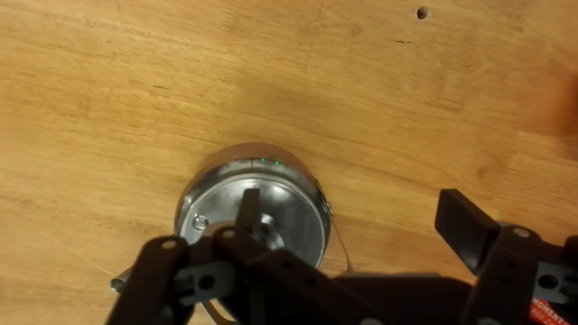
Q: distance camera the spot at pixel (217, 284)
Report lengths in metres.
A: 0.115 m
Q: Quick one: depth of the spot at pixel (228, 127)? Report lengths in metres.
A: 0.274 m
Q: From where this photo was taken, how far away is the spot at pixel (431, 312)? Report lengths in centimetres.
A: 8.3 cm
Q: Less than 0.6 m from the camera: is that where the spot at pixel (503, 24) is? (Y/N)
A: Y
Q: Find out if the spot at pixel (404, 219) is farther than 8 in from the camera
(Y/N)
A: Y
